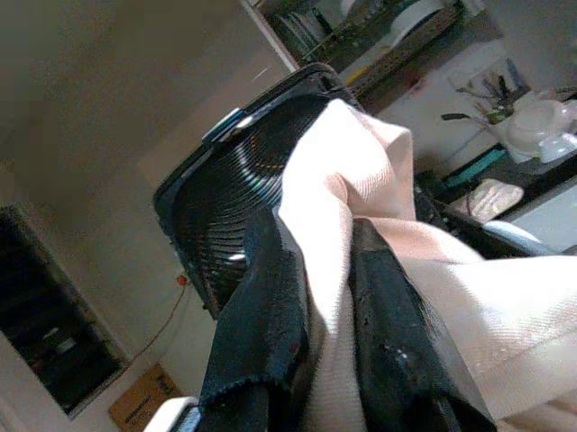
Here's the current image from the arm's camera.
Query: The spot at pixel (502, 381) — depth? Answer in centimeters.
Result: 8 cm
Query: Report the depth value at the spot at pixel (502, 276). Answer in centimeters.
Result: 9 cm
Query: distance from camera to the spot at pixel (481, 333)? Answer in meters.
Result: 0.08 m
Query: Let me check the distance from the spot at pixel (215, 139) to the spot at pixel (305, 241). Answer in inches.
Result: 27 in
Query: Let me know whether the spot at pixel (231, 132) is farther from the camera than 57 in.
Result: no
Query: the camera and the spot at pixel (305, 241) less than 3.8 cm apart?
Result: no
